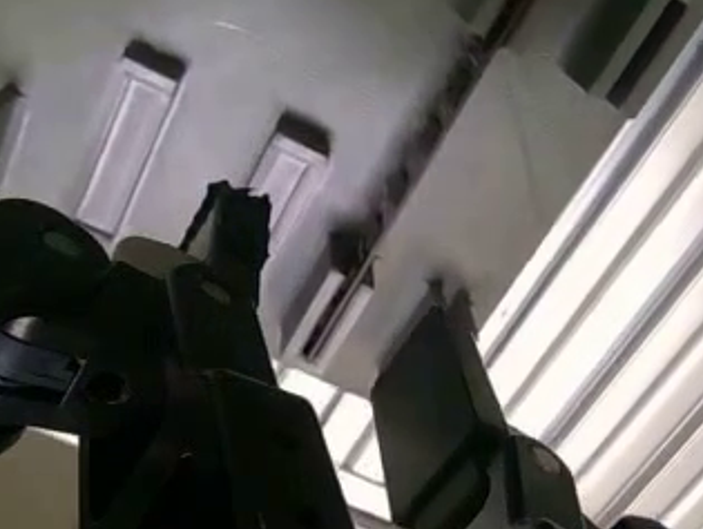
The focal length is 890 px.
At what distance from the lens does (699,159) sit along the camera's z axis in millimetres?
276

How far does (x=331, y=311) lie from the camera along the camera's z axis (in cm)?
26.2

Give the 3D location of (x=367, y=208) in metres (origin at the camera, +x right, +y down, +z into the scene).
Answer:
(0.004, -0.016, 0.271)

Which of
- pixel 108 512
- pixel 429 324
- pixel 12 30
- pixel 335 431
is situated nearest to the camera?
pixel 108 512

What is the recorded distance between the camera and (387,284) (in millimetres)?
282

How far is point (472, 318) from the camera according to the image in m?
0.284

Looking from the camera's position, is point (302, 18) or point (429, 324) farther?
point (302, 18)

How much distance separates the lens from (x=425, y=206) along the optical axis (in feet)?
0.890

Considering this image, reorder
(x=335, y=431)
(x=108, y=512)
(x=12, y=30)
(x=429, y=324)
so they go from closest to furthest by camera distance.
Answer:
(x=108, y=512)
(x=429, y=324)
(x=12, y=30)
(x=335, y=431)

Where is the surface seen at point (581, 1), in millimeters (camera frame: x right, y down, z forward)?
(62, -71, 247)

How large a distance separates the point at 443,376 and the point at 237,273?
0.122ft

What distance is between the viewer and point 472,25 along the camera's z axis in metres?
0.233

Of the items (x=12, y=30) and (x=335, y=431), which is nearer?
(x=12, y=30)

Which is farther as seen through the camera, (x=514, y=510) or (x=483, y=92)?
(x=483, y=92)

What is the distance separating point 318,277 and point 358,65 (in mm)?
63

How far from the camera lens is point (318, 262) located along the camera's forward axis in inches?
10.87

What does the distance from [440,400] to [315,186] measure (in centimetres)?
13.6

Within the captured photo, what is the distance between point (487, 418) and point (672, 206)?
0.181 m

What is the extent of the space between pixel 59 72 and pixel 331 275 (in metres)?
0.097

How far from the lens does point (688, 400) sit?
1.033 feet

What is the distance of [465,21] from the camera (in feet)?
0.816

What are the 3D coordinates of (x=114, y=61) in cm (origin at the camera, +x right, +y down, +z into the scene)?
(-6.7, -5.7, 25.0)
